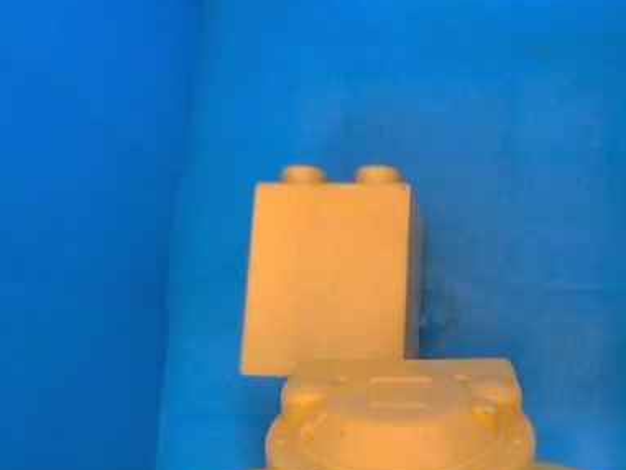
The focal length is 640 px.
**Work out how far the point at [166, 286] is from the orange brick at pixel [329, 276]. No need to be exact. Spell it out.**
Six centimetres

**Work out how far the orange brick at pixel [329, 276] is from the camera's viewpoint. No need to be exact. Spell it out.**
Twelve centimetres

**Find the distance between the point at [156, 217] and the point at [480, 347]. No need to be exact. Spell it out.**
Eight centimetres

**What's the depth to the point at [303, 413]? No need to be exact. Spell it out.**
Eight centimetres

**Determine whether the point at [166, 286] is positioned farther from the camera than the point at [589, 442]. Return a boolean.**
True

